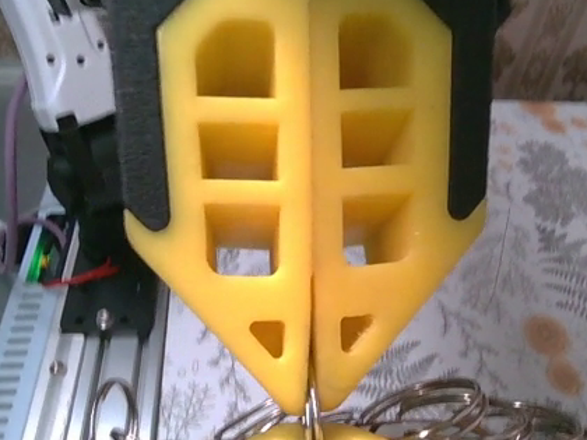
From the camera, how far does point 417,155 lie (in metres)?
0.076

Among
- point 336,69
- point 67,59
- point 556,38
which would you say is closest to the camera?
point 336,69

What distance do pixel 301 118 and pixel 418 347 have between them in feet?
1.320

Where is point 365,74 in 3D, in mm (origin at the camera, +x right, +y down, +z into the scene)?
(11, -22, 84)

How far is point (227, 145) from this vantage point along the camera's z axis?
0.256ft

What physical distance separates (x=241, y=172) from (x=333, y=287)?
23 mm

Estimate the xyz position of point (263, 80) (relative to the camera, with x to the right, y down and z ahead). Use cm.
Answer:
(-0.4, -2.1, 8.2)

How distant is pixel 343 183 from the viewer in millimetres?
76

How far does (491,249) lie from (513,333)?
9.6 centimetres

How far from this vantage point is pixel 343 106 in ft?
0.245

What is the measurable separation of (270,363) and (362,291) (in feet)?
0.055

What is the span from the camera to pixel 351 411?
38.9 cm

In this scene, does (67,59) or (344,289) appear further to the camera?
(67,59)

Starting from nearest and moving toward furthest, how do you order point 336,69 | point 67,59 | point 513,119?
1. point 336,69
2. point 67,59
3. point 513,119

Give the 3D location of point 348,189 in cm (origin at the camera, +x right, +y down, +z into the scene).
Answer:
(0.8, -0.4, 7.6)

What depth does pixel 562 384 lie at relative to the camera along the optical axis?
1.403 ft

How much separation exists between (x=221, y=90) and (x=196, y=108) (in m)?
0.012

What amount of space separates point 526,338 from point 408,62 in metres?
0.439

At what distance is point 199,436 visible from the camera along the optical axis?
381 mm

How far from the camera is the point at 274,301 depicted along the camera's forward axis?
0.251 feet

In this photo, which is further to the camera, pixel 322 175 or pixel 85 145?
pixel 85 145

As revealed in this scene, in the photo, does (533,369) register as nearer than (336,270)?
No

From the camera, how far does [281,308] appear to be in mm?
77
